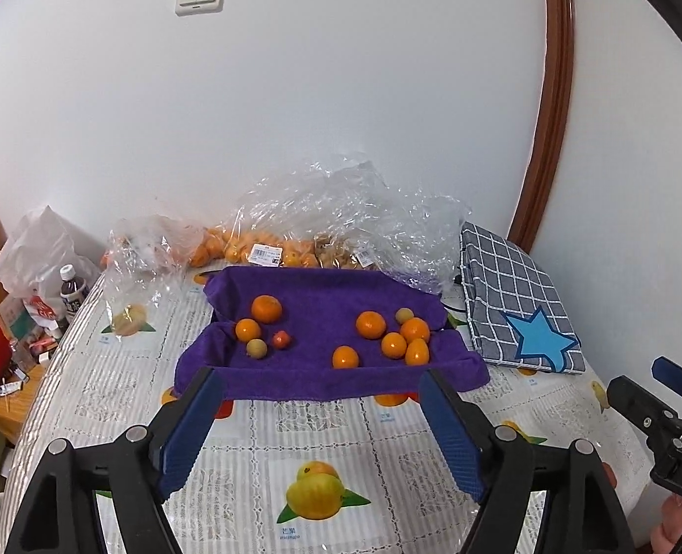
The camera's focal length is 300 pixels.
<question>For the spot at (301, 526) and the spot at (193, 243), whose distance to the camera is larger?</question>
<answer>the spot at (193, 243)</answer>
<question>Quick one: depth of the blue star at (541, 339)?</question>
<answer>432 millimeters</answer>
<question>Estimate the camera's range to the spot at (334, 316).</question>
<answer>444 millimeters</answer>
